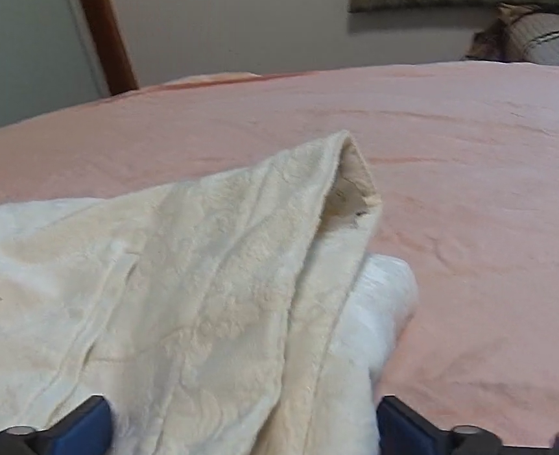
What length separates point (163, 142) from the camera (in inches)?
16.88

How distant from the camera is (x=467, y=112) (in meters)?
0.366

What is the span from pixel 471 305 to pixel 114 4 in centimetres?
158.1

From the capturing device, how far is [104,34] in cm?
143.9

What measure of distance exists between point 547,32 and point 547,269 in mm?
818

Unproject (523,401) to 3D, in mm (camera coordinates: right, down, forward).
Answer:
(85, 57, 145)

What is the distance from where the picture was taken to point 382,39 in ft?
4.075

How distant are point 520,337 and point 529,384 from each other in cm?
2.4

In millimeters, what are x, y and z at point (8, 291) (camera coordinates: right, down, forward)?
(-113, 24, 179)

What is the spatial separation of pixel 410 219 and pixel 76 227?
0.170 meters

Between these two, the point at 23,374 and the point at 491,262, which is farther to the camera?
the point at 491,262

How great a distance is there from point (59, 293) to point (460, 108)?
33.3cm

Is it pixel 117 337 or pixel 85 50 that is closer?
pixel 117 337

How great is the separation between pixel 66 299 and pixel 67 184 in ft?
0.824

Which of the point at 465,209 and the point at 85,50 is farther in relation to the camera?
the point at 85,50

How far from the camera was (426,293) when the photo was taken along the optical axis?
207 millimetres

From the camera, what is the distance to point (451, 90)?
1.362 feet

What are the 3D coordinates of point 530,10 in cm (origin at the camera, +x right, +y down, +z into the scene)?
(58.9, -52.9, 95.5)

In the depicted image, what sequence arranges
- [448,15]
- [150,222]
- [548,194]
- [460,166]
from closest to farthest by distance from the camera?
[150,222] → [548,194] → [460,166] → [448,15]

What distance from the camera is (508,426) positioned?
0.454 feet

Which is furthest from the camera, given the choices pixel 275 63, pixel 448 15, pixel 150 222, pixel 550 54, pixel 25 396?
pixel 275 63

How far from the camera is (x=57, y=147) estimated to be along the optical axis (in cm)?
48.9

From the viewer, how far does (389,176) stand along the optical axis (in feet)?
0.990
